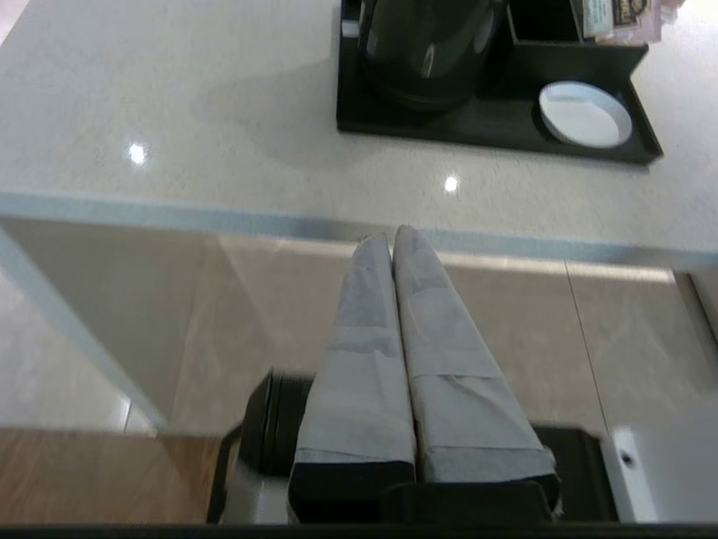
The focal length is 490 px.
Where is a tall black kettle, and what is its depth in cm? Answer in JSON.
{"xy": [423, 36], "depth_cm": 44.2}
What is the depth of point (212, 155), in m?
0.477
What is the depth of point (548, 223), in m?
0.480
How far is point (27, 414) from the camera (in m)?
1.122
